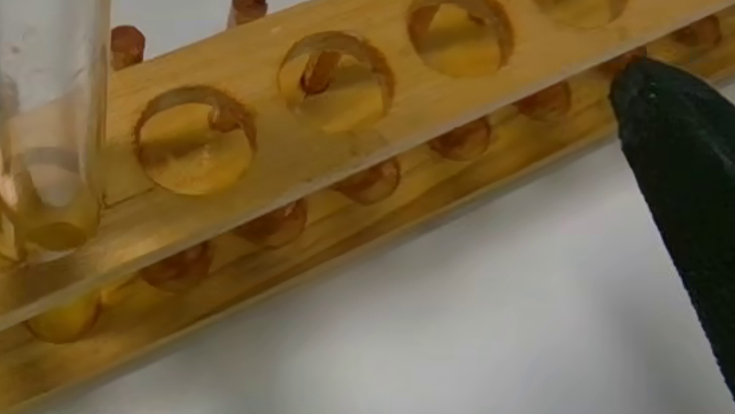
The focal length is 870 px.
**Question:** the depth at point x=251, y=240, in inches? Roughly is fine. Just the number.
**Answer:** 9

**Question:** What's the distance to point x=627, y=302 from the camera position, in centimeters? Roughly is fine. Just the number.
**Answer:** 26

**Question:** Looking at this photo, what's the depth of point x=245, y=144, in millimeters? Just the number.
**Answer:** 159

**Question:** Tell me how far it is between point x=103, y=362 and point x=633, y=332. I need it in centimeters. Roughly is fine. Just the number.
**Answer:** 15

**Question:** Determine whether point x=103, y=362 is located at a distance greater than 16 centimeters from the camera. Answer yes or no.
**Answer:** yes

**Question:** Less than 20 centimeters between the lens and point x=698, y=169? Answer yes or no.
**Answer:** yes

